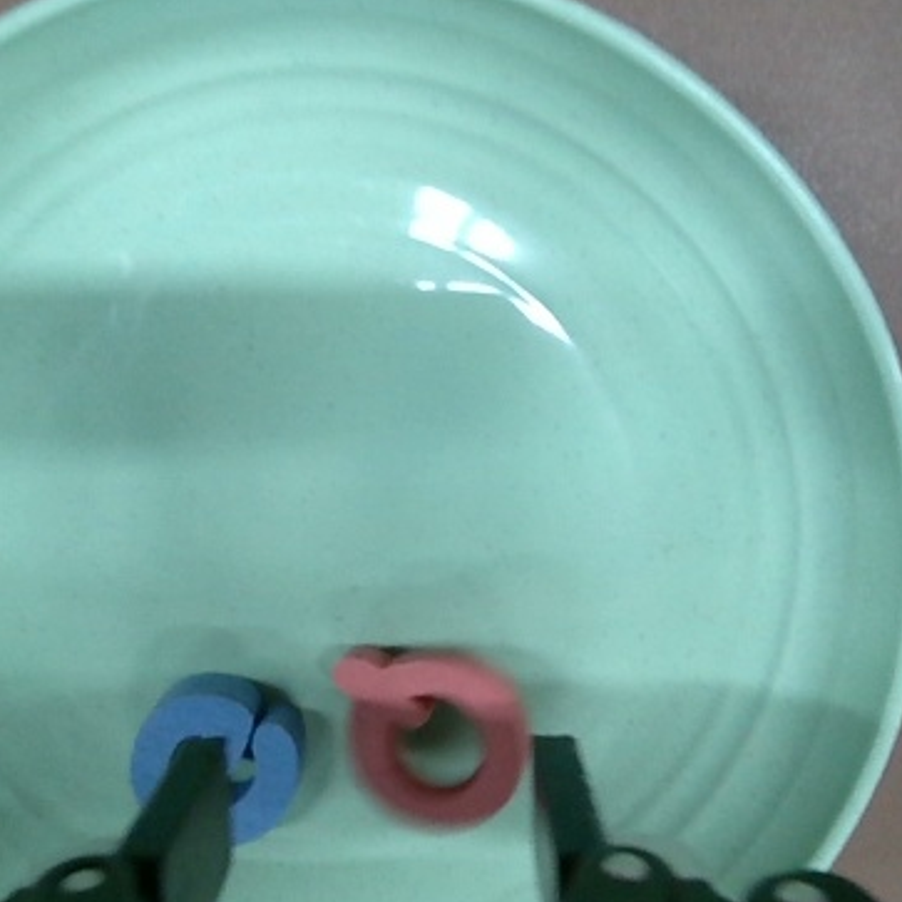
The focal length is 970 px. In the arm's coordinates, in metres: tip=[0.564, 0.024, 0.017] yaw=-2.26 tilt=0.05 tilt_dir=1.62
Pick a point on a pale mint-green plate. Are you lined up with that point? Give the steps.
Pale mint-green plate: at (289, 304)
Going straight down, the gripper lands at: (382, 755)
Offset right in the image ≈ -0.015 m
Offset up in the image ≈ 0.081 m
Image right, in the arm's axes = (cos(yaw), sin(yaw)) = (cos(-2.26), sin(-2.26)) = (-0.636, -0.772)
Image up, in the arm's axes = (-sin(yaw), cos(yaw)) = (0.772, -0.636)
Move = offset right × image right + offset up × image up = -0.015 × (-0.636, -0.772) + 0.081 × (0.772, -0.636) = (0.072, -0.040) m
Target = tip + move = (0.564, 0.024) + (0.072, -0.040) = (0.636, -0.016) m
Distance to move = √(0.072² + (-0.040)²) = 0.082 m
Lined up (within 0.02 m)? 0.082 ≥ 0.02, so no
